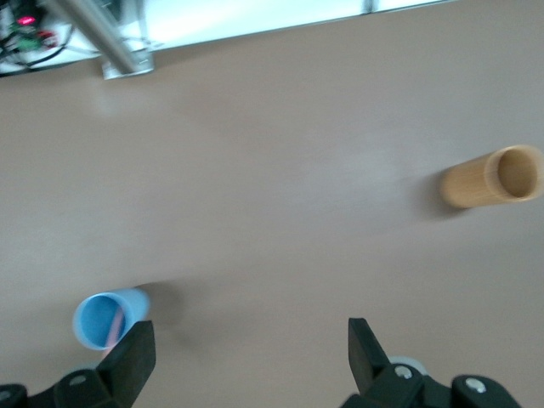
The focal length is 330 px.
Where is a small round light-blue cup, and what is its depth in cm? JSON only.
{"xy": [95, 314], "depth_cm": 49.8}
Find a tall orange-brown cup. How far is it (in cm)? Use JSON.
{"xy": [507, 174], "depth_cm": 52.9}
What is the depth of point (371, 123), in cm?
57.9
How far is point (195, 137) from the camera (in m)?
0.575
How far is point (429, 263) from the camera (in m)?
0.564
